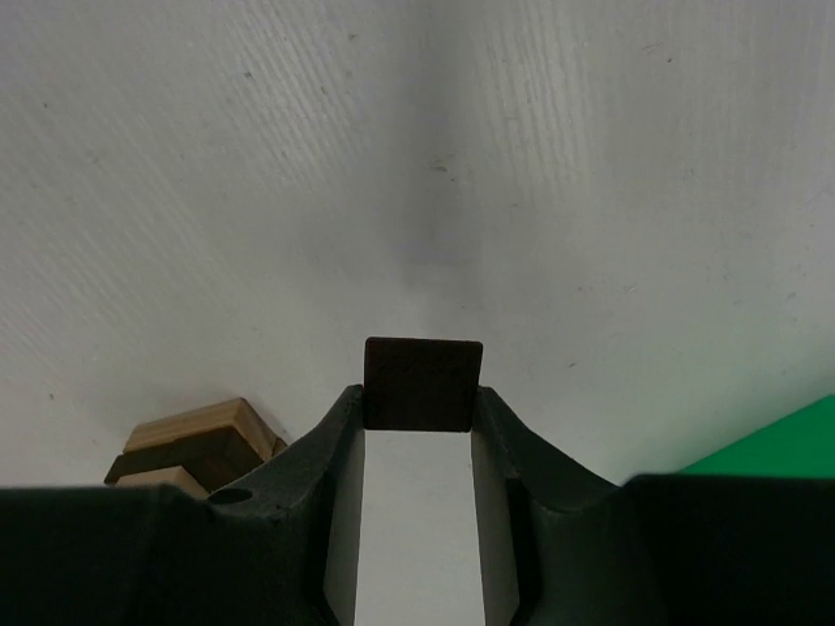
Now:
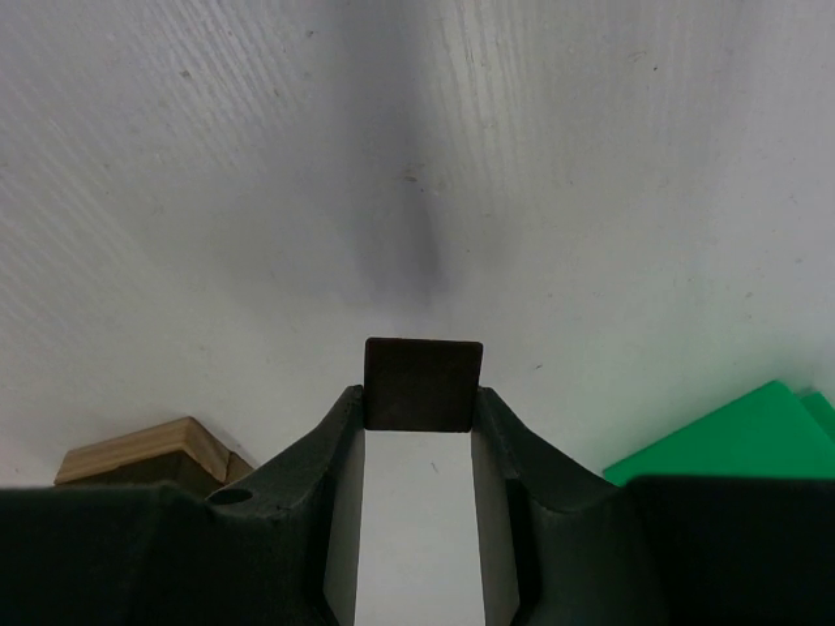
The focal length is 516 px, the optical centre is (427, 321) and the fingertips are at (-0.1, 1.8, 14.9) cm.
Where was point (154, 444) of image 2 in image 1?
[209, 420]
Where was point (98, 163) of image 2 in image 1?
[175, 154]
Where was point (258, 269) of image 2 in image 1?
[304, 254]
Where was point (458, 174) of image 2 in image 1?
[485, 164]
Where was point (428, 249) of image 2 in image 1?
[458, 239]
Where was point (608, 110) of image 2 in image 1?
[626, 101]
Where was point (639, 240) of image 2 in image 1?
[668, 233]
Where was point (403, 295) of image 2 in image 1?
[434, 285]
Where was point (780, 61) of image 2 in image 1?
[799, 51]
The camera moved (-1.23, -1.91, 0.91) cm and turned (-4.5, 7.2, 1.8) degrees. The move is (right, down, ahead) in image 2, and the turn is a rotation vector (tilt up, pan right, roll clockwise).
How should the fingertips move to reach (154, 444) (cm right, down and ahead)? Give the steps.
Match in image 1: (209, 420)
Lens distortion: small
With the camera's turn undone = (209, 420) rotated by (4.5, -7.2, -1.8) degrees = (134, 392)
Shift in y = 392 − 444 = -52 px
Pixels from centre = 392 − 321 = 71 px
Depth = (focal length × move down − pixels from centre × move ahead) / shift = (516 × (-1.91) − 71 × 0.91) / (-52) = (-985.56 − 64.61) / (-52) = -1050.17 / (-52) = 20.2 cm
Right of the camera = (x − centre x) × depth / focal length = (154 − 427) × 20.2 / 516 = -10.7 cm
Down from the camera = (y − centre y) × depth / focal length = (444 − 321) × 20.2 / 516 = 4.8 cm
Offset = (right, down, depth) − fingertips = (-10.7, 4.8, 20.2) − (-0.1, 1.8, 14.9) = (-10.6, 3.0, 5.3) cm
Is that point where the fingertips would close? no
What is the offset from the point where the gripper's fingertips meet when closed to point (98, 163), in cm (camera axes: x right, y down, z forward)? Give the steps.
Match in image 1: (175, 154)
Lens distortion: small
With the camera's turn undone = (175, 154) rotated by (4.5, -7.2, -1.8) degrees = (73, 103)
Shift in y = 103 − 163 = -60 px
Pixels from centre = 103 − 321 = -218 px
Depth = (focal length × move down − pixels from centre × move ahead) / shift = (516 × (-1.91) − (-218) × 0.91) / (-60) = (-985.56 − (-198.38)) / (-60) = -787.18 / (-60) = 13.1 cm
Right of the camera ≈ -8.5 cm
Down from the camera ≈ -4.1 cm
Offset = (right, down, depth) − fingertips = (-8.5, -4.1, 13.1) − (-0.1, 1.8, 14.9) = (-8.4, -5.9, -1.8) cm
Is that point where the fingertips would close? no
